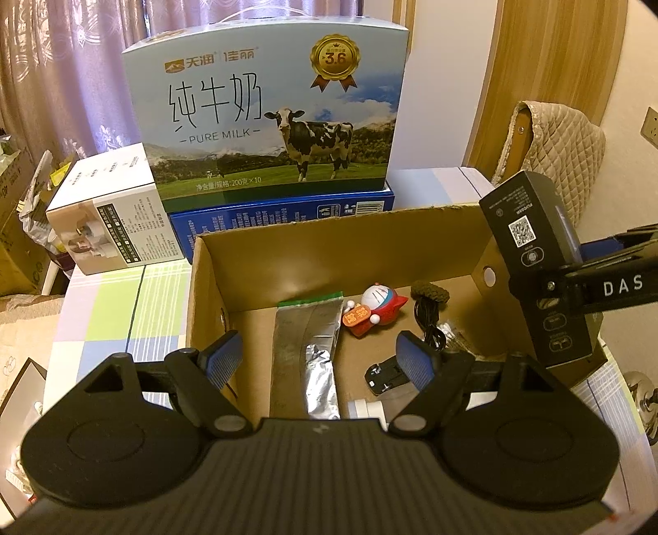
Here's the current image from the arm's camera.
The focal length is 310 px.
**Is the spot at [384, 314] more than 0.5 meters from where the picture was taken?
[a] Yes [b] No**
[b]

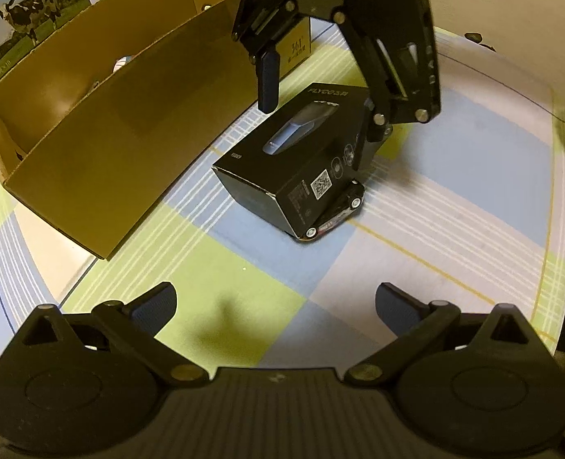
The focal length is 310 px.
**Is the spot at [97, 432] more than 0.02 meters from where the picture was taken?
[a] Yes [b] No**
[a]

